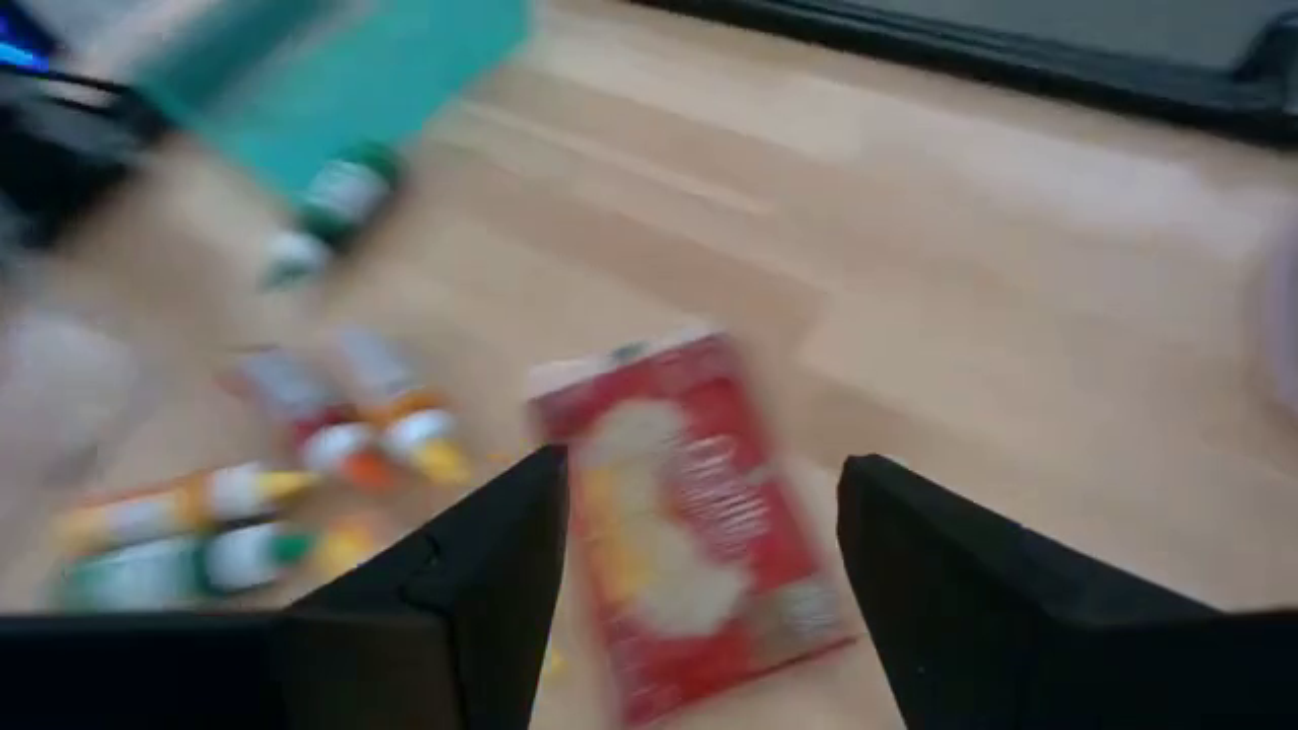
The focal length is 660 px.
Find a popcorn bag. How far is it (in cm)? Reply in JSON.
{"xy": [714, 601], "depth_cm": 27.6}
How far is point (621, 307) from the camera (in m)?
0.379
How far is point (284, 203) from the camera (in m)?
0.466
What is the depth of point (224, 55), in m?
0.522
